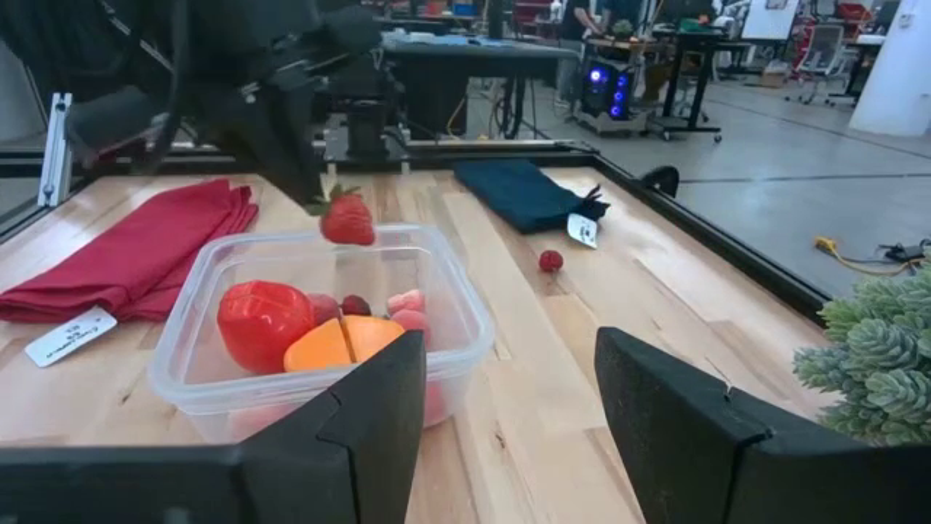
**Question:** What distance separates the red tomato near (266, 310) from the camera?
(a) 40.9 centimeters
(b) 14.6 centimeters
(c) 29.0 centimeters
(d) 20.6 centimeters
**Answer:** (c)

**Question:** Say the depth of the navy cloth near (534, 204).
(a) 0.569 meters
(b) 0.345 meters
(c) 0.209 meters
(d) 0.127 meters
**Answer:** (a)

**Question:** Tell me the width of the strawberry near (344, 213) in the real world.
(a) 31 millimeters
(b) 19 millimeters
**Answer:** (a)

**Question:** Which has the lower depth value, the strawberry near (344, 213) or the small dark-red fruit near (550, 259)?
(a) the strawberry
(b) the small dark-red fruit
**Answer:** (a)

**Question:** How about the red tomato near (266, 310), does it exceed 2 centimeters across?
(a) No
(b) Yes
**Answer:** (b)

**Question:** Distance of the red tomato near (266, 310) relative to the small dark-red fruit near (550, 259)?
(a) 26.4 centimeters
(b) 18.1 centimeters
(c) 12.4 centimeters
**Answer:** (a)

